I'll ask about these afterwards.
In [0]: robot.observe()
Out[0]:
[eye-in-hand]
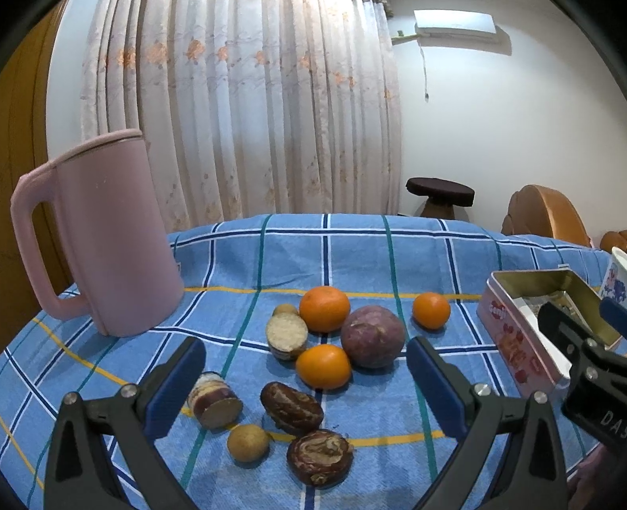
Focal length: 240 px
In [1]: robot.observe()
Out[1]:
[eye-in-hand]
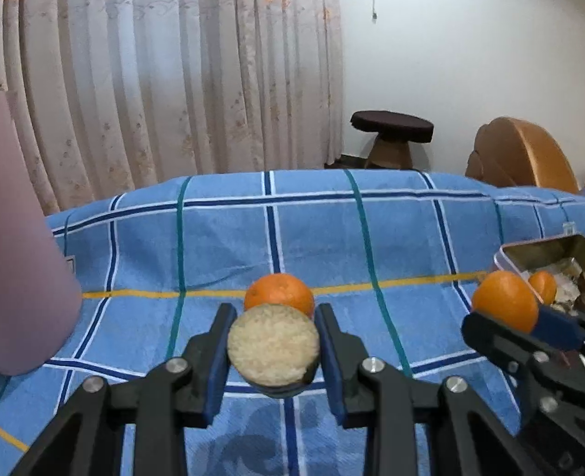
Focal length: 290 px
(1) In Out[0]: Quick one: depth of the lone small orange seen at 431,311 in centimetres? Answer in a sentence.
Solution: I'd say 20.6 centimetres.
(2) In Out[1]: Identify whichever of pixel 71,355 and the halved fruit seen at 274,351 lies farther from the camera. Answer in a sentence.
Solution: Pixel 71,355 lies farther out.
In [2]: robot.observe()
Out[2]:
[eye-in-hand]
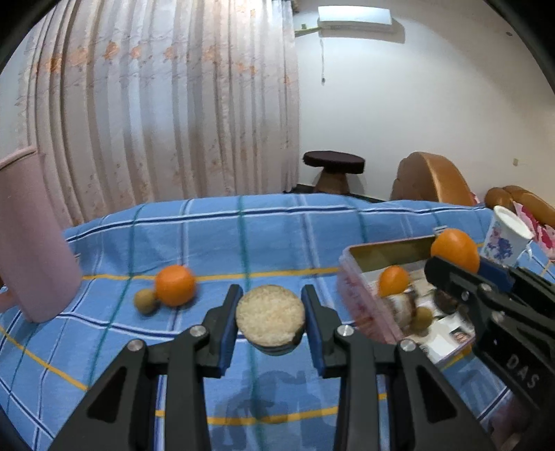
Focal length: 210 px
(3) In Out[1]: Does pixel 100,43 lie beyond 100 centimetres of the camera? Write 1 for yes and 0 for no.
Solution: 0
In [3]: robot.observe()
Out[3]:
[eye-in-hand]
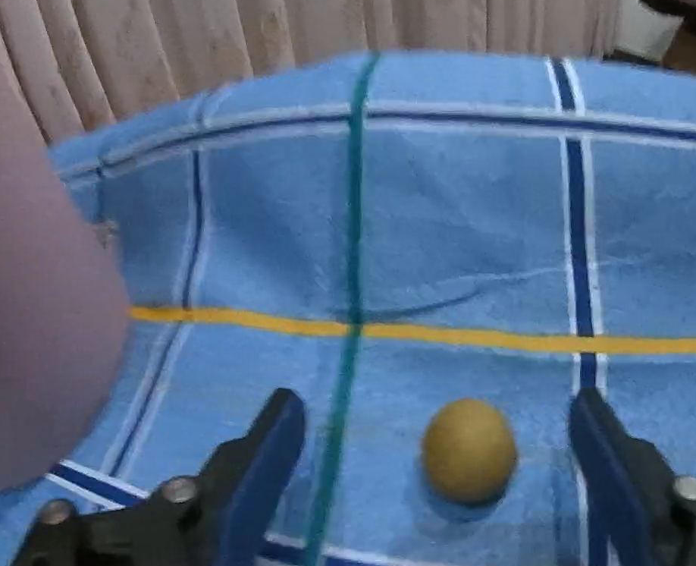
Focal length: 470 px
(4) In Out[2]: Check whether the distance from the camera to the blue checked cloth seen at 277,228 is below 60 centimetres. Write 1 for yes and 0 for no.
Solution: 1
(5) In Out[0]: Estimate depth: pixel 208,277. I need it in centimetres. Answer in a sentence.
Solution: It's 30.0 centimetres away.
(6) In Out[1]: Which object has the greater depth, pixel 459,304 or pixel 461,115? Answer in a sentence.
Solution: Pixel 461,115 is farther.
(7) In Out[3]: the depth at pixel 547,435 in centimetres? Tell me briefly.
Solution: Depth: 12.6 centimetres.
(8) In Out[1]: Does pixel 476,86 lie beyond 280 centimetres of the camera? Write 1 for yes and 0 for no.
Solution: 0
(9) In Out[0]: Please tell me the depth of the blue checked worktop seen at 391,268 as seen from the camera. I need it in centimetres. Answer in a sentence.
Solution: It's roughly 27.3 centimetres from the lens.
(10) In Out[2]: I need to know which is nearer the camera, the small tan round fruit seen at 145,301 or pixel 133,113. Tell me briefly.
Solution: The small tan round fruit seen at 145,301, I think.
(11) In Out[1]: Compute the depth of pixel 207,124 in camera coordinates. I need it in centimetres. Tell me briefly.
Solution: 111.2 centimetres or so.
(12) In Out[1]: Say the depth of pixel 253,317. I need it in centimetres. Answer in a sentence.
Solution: It's about 10.2 centimetres away.
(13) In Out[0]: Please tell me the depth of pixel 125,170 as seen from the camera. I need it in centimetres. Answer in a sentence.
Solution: Its depth is about 17.5 centimetres.
